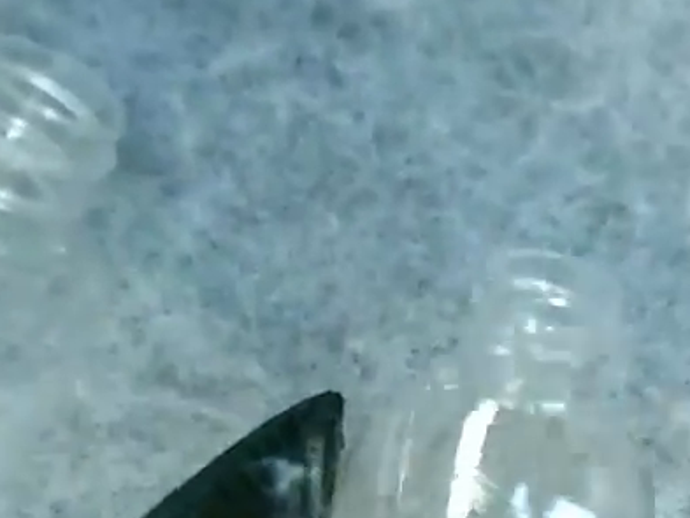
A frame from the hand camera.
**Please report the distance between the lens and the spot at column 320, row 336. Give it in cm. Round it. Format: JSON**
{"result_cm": 12}

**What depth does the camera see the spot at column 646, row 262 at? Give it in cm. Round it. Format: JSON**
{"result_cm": 11}

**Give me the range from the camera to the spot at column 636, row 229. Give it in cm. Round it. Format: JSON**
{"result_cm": 11}

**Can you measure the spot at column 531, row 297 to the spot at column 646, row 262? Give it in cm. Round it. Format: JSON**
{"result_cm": 2}

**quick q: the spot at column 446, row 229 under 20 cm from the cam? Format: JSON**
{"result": true}

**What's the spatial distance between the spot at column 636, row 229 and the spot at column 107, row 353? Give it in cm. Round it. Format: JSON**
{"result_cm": 8}

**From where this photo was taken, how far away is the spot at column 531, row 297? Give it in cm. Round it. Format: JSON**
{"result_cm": 12}

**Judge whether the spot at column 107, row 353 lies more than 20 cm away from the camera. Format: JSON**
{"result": false}

